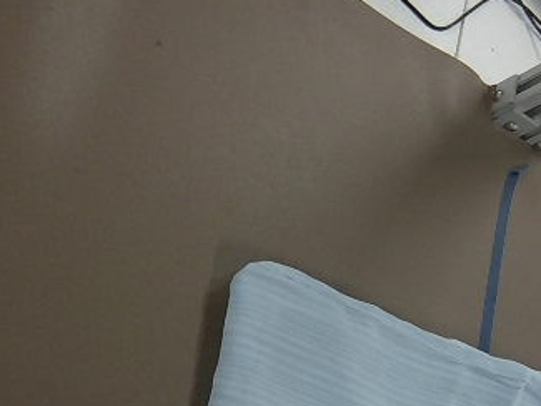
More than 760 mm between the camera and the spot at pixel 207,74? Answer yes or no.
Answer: no
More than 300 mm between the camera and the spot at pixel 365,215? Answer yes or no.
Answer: yes
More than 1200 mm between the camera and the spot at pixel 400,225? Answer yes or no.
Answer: no
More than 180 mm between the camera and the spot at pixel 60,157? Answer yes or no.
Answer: yes
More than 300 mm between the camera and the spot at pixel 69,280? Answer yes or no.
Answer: yes
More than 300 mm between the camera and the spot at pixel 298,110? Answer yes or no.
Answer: yes
